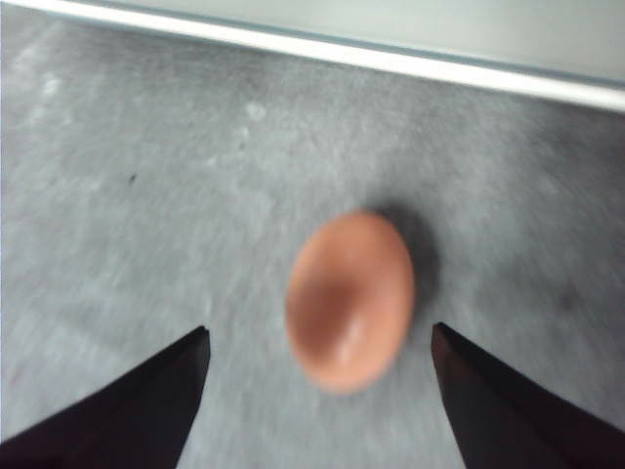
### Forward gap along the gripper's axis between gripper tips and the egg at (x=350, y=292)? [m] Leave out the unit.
0.018

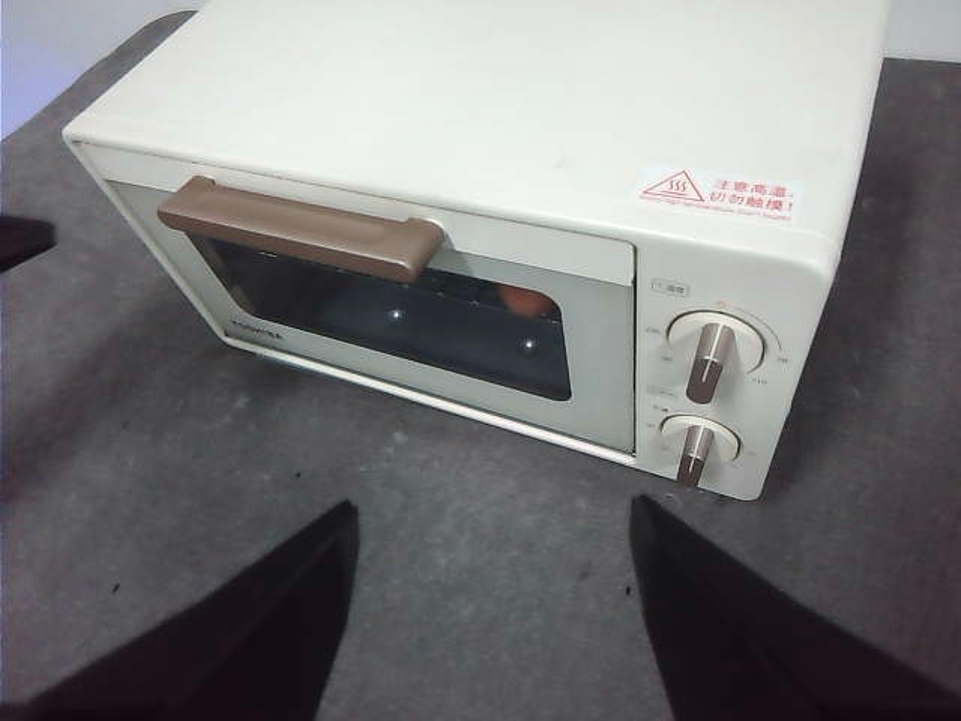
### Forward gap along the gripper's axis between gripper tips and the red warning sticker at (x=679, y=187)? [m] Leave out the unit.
0.143

